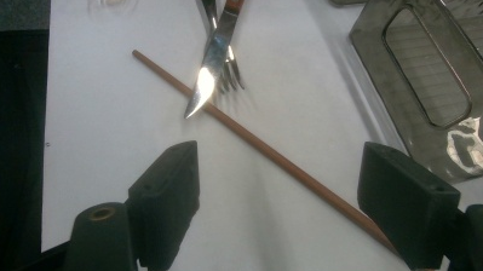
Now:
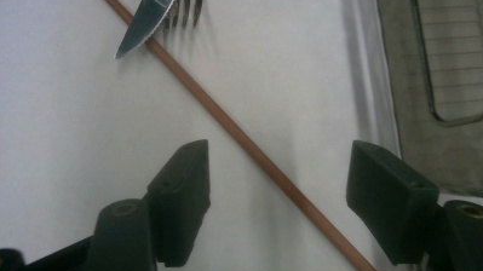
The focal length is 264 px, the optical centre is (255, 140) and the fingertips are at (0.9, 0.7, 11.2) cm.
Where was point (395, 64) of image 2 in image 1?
[387, 99]
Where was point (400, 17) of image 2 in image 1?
[382, 67]
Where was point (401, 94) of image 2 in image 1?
[399, 119]
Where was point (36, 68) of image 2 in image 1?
[115, 135]
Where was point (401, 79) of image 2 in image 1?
[395, 108]
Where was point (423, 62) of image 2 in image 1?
[411, 93]
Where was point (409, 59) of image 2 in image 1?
[398, 94]
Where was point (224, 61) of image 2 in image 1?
[263, 112]
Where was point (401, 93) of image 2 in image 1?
[399, 118]
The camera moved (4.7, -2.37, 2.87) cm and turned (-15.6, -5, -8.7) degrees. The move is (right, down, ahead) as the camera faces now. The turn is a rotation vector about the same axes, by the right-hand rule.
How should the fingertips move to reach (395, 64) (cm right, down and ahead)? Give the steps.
In image 1: (387, 99)
Lens distortion: small
With the camera's turn undone = (387, 99) rotated by (15.6, 5, 8.7) degrees = (440, 42)
Shift in x = 440 − 395 = 45 px
Pixels from centre = 440 − 255 = 185 px
Depth = (focal length × move right − pixels from centre × move ahead) ÷ shift = (264 × 4.7 − 185 × 2.87) ÷ 45 = (1240.8 − 530.95) ÷ 45 = 709.85 ÷ 45 = 15.8 cm
Right of the camera = (x − centre x) × depth ÷ focal length = (395 − 255) × 15.8 ÷ 264 = 8.4 cm
Down from the camera = (y − centre y) × depth ÷ focal length = (64 − 140) × 15.8 ÷ 264 = -4.5 cm
From the fingertips = (right, down, depth) − fingertips = (8.4, -4.5, 15.8) − (0.9, 0.7, 11.2) = (7.5, -5.2, 4.6) cm
Between the fingers? no
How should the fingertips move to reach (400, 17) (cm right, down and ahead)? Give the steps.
In image 1: (382, 67)
Lens distortion: small
With the camera's turn undone = (382, 67) rotated by (15.6, 5, 8.7) degrees = (446, 2)
Shift in x = 446 − 400 = 46 px
Pixels from centre = 446 − 255 = 191 px
Depth = (focal length × move right − pixels from centre × move ahead) ÷ shift = (264 × 4.7 − 191 × 2.87) ÷ 46 = (1240.8 − 548.17) ÷ 46 = 692.63 ÷ 46 = 15.1 cm
Right of the camera = (x − centre x) × depth ÷ focal length = (400 − 255) × 15.1 ÷ 264 = 8.3 cm
Down from the camera = (y − centre y) × depth ÷ focal length = (17 − 140) × 15.1 ÷ 264 = -7.0 cm
From the fingertips = (right, down, depth) − fingertips = (8.3, -7.0, 15.1) − (0.9, 0.7, 11.2) = (7.4, -7.7, 3.9) cm
Between the fingers? no
